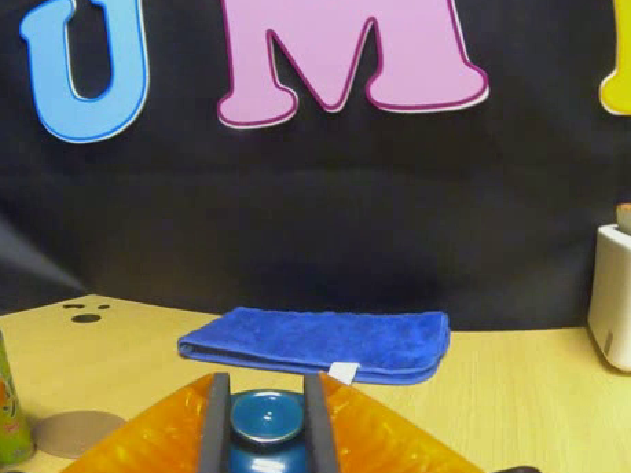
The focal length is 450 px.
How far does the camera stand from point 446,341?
59.2cm

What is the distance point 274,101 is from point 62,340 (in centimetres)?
56.3

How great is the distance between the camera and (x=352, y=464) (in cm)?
9.2

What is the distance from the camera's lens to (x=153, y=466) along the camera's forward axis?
0.087 m

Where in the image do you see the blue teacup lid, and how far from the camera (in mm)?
(268, 457), 109 mm

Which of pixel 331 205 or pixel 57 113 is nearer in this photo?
pixel 331 205

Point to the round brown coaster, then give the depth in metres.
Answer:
(76, 432), 0.365 metres

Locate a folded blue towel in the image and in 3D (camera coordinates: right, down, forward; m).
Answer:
(316, 343), at (0.004, 0.170, 0.608)

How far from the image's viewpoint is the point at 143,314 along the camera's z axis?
79.9 cm

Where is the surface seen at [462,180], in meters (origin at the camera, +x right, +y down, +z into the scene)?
(0.201, -0.081, 0.577)

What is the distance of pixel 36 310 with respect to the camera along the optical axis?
81.0cm

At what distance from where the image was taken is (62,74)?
28.79 inches

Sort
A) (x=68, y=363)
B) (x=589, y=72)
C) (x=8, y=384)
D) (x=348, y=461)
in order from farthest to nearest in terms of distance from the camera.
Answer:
(x=68, y=363) → (x=589, y=72) → (x=8, y=384) → (x=348, y=461)

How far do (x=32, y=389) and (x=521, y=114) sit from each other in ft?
2.434

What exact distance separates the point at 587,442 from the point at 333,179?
510 mm

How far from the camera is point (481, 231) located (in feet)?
1.953

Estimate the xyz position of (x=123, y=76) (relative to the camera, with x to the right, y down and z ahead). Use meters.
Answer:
(-0.341, -0.320, 0.690)

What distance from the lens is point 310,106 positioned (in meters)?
0.611

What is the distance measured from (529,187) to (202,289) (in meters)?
0.577
